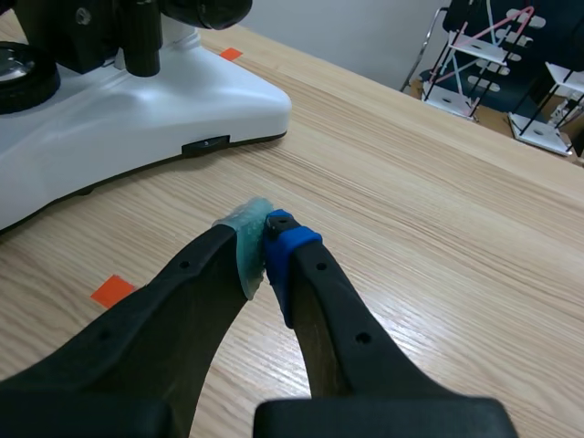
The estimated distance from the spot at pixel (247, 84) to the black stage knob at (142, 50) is 108 mm.
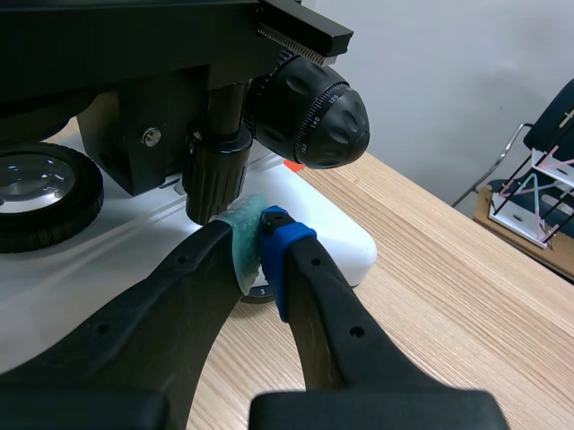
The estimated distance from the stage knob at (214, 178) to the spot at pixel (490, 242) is 332 mm.
